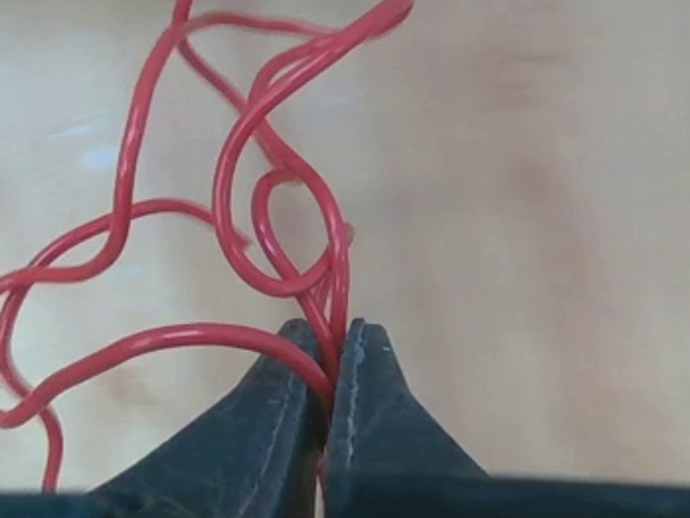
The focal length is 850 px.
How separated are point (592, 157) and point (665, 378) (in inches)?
3.51

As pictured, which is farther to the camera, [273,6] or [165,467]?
[273,6]

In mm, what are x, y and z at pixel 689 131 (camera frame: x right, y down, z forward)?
(135, -50, 328)

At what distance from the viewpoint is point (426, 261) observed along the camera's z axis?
30.6cm

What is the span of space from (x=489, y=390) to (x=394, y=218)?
0.235 feet

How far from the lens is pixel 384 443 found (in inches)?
3.57

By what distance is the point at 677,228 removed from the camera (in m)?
0.326

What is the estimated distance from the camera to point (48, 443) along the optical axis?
28.0cm

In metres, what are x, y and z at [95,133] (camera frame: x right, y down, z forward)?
(-0.084, -0.042, 0.286)

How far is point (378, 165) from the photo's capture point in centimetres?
30.4

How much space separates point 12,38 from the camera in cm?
28.2

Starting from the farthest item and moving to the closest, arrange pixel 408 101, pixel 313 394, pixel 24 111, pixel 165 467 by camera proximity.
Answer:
pixel 408 101 → pixel 24 111 → pixel 313 394 → pixel 165 467

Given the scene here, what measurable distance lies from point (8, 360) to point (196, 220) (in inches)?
3.00

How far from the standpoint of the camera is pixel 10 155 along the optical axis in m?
0.281

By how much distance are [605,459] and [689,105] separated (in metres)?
0.141

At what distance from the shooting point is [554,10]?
320mm

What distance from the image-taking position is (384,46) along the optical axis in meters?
0.306

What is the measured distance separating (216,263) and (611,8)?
0.590ft

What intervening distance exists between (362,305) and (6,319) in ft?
0.391

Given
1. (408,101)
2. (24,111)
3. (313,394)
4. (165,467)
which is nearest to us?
(165,467)

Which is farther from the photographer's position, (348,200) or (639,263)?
(639,263)

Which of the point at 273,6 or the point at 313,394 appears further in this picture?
the point at 273,6

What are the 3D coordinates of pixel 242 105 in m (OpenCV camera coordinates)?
(-0.035, -0.053, 0.295)
